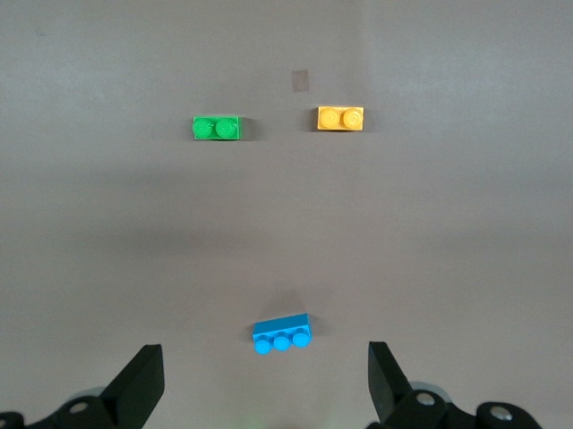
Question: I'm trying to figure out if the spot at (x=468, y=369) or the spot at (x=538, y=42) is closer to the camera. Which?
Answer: the spot at (x=538, y=42)

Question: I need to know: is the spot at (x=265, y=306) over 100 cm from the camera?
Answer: nope

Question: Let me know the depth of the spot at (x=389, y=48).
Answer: 48.7 cm

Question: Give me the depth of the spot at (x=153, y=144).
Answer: 52.9 cm

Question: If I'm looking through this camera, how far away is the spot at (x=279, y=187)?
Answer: 54.6 cm

